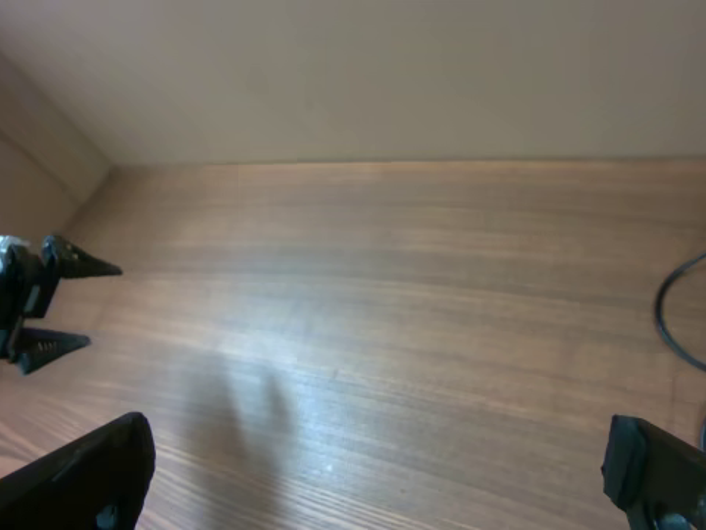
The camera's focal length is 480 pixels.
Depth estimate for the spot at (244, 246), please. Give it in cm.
about 81.0 cm
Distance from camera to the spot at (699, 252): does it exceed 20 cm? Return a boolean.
true
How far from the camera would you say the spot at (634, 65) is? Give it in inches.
about 20.8 in
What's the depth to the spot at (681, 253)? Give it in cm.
about 53.6 cm
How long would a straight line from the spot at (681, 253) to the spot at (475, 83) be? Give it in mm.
about 334 mm
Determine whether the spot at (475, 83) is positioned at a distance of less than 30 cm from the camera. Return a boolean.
false
